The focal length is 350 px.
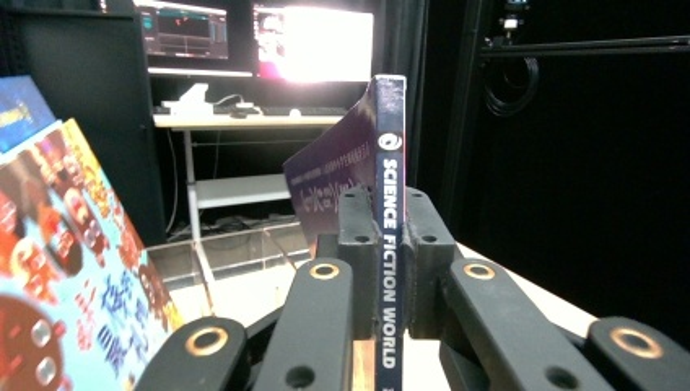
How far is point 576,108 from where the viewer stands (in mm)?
1233

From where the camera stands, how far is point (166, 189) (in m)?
1.825

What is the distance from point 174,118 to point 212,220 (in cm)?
95.3

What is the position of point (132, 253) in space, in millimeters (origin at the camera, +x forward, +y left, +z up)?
(307, 186, -50)

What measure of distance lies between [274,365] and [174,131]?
1.985 m

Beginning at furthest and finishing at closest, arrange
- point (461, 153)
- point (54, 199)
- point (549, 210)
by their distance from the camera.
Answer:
1. point (461, 153)
2. point (549, 210)
3. point (54, 199)

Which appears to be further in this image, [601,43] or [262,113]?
[262,113]

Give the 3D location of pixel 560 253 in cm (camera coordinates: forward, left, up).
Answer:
(133.4, -81.5, -21.6)

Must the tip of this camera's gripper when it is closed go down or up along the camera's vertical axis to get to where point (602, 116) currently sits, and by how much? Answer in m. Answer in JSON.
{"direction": "up", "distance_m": 0.272}

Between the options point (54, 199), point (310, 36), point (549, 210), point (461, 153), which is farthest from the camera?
point (310, 36)

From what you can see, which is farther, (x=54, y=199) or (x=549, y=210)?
(x=549, y=210)

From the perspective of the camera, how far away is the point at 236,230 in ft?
6.924

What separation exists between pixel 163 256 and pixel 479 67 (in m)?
1.474

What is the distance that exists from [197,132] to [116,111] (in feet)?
1.468

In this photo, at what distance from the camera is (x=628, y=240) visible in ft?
3.684

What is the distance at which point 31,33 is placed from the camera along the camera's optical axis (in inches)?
55.49

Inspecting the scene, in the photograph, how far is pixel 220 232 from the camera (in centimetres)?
208.6

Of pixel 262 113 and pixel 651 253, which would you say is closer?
pixel 651 253

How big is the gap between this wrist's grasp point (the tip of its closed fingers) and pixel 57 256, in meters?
0.176

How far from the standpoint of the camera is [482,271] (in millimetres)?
73

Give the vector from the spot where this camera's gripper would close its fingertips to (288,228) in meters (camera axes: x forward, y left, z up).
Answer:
(0.314, 0.079, -0.032)

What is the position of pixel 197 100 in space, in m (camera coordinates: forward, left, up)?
(1.371, 0.577, 0.375)

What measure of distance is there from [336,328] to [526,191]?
1566 millimetres

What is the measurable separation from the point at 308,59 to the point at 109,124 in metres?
0.954

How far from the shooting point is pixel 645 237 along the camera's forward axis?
108.3 centimetres

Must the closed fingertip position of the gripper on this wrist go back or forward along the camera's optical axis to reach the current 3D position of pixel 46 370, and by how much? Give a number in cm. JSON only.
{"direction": "forward", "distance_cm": 2.7}

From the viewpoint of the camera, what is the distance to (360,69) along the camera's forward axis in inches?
74.19
